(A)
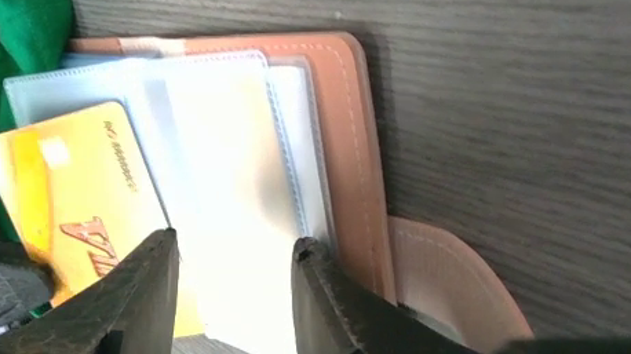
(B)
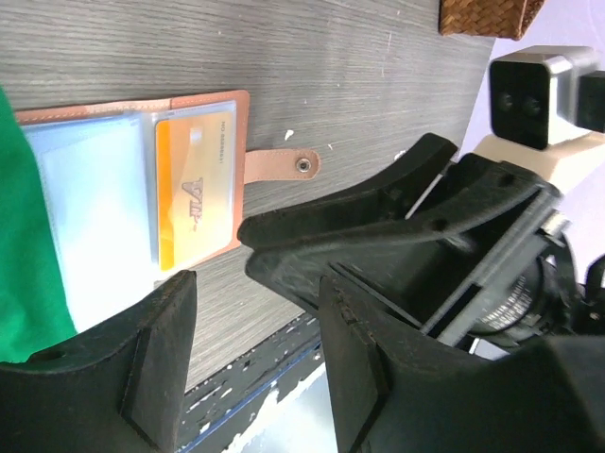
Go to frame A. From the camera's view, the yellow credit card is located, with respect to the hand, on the left.
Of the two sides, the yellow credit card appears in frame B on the left.
